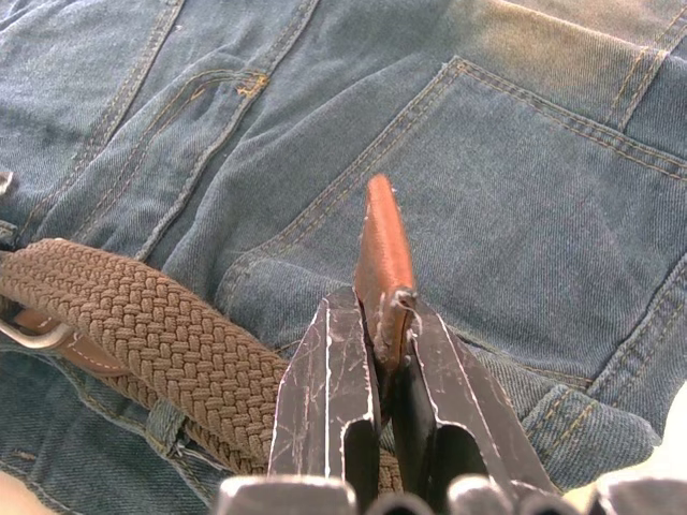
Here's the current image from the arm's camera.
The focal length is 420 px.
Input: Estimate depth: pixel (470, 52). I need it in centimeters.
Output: About 23.2 centimeters.
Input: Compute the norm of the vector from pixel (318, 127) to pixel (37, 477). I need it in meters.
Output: Just about 0.192 meters.
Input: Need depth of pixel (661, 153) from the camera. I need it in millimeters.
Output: It's 195 millimeters away.
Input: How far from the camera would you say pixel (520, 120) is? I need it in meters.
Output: It's roughly 0.213 meters from the lens.
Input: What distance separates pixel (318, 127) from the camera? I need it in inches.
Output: Roughly 8.6 inches from the viewpoint.
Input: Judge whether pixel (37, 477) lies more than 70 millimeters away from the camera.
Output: yep
